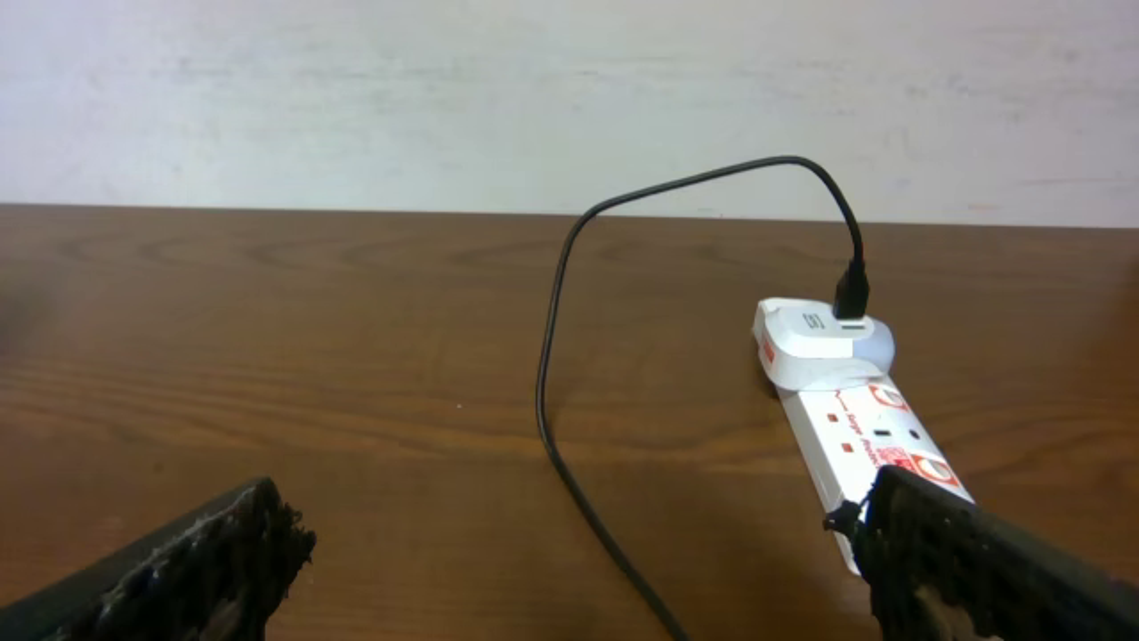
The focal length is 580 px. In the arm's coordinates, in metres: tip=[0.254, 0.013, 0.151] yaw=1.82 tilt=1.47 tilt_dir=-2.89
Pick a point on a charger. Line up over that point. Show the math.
Charger: at (819, 348)
Going straight down, the gripper lands: below the image
Error right in the image ≈ 0.138 m
Error up in the image ≈ 0.202 m
Image right, in the arm's axes = (cos(yaw), sin(yaw)) = (cos(1.82), sin(1.82)) = (-0.247, 0.969)
Image up, in the arm's axes = (-sin(yaw), cos(yaw)) = (-0.969, -0.247)
Move = error right × image right + error up × image up = 0.138 × (-0.247, 0.969) + 0.202 × (-0.969, -0.247) = (-0.230, 0.084) m
Goal = tip + move = (0.254, 0.013) + (-0.230, 0.084) = (0.024, 0.097) m
Length of the move = √((-0.230)² + 0.084²) = 0.245 m
Already lined up (within 0.02 m)? 0.245 ≥ 0.02, so no
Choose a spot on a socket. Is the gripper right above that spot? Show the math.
Socket: at (856, 401)
Going straight down, the gripper lands: below the image
Error right in the image ≈ 0.159 m
Error up in the image ≈ 0.187 m
Image right, in the arm's axes = (cos(yaw), sin(yaw)) = (cos(1.82), sin(1.82)) = (-0.247, 0.969)
Image up, in the arm's axes = (-sin(yaw), cos(yaw)) = (-0.969, -0.247)
Move = error right × image right + error up × image up = 0.159 × (-0.247, 0.969) + 0.187 × (-0.969, -0.247) = (-0.220, 0.108) m
Goal = tip + move = (0.254, 0.013) + (-0.220, 0.108) = (0.034, 0.121) m
Length of the move = √((-0.220)² + 0.108²) = 0.245 m
Lined up (within 0.02 m)? 0.245 ≥ 0.02, so no
